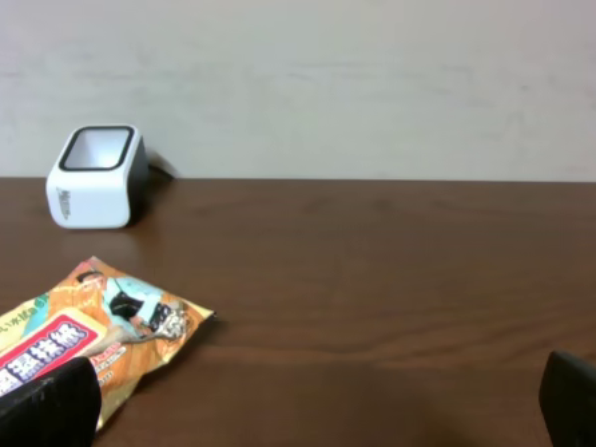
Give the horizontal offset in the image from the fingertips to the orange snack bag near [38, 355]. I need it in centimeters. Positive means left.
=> +17.8
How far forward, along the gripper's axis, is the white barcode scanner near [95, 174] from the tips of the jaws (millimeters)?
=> 370
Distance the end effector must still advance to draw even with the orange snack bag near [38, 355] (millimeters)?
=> 147
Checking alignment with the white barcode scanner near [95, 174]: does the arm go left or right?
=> left
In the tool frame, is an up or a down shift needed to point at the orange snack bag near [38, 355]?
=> down
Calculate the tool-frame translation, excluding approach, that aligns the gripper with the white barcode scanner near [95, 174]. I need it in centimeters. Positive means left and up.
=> (+23.4, -5.6)
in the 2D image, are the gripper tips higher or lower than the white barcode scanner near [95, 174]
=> lower
